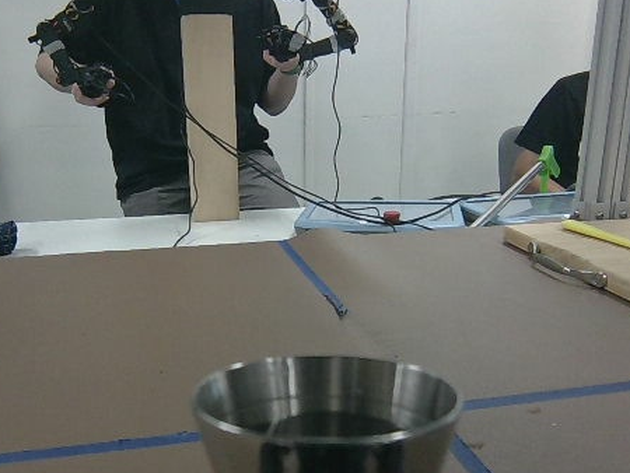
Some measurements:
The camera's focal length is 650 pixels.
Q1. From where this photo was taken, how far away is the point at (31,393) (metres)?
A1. 0.38m.

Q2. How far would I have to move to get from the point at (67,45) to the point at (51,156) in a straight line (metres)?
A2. 1.16m.

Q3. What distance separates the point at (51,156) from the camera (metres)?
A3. 2.43m.

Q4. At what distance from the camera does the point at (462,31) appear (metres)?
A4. 2.76m.

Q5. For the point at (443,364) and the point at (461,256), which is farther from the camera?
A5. The point at (461,256).

